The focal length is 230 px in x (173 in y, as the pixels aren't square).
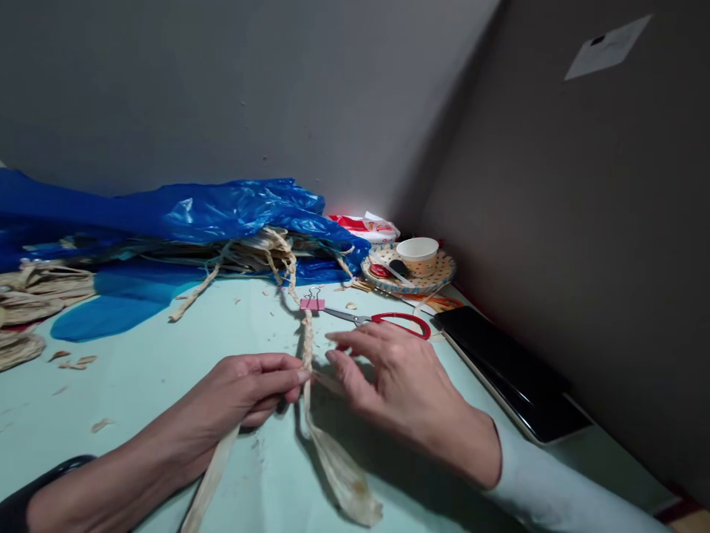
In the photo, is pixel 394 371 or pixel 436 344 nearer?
pixel 394 371

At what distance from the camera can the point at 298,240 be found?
15.82 inches

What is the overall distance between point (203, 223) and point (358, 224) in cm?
29.6

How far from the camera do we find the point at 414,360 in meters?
0.16

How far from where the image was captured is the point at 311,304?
311mm

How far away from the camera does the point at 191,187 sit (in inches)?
15.84

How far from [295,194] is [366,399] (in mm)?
413

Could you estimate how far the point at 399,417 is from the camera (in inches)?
5.61

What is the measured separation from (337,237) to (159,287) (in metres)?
0.28

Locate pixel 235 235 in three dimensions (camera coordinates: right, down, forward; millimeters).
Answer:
(-163, -56, 323)

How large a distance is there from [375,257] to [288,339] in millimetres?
268

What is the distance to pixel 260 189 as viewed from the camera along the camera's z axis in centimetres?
41.1

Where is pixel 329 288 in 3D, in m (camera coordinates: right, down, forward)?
(-0.041, 0.049, 0.391)

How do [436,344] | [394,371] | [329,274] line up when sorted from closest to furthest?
[394,371], [436,344], [329,274]

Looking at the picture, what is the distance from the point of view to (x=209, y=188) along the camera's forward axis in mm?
403

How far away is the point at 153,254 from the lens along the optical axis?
1.288 ft

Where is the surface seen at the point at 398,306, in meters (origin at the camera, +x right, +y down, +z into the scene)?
(0.070, 0.084, 0.360)

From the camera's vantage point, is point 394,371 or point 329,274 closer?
point 394,371

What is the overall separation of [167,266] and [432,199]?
54.7cm

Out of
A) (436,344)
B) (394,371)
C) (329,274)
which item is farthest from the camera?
(329,274)

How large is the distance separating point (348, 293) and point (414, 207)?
0.34 metres

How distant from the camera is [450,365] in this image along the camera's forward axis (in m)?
0.28
